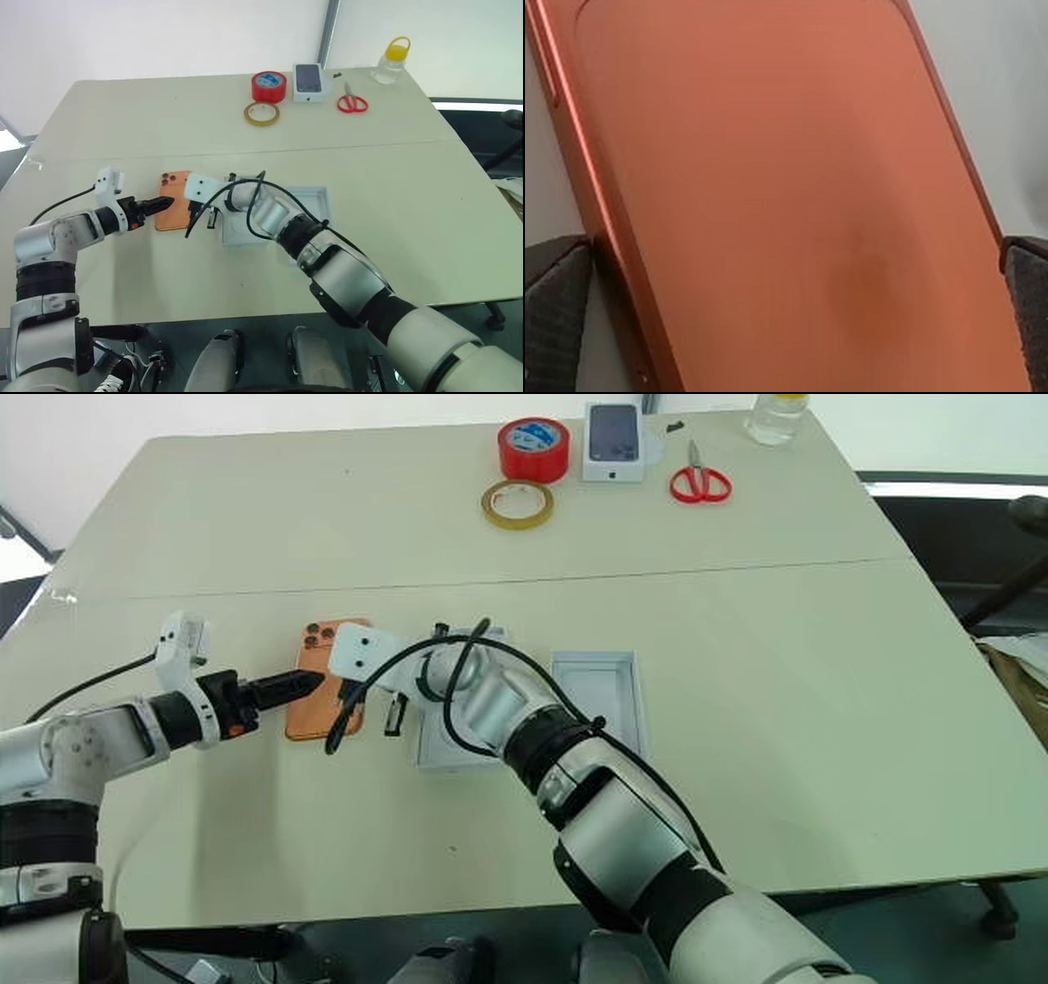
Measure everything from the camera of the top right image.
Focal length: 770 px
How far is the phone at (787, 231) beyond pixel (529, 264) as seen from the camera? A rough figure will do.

3 cm.

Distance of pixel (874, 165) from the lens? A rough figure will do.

13 cm.

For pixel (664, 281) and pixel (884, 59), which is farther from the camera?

Pixel (884, 59).

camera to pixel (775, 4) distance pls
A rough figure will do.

12 cm.

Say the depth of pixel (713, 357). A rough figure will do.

10 cm.

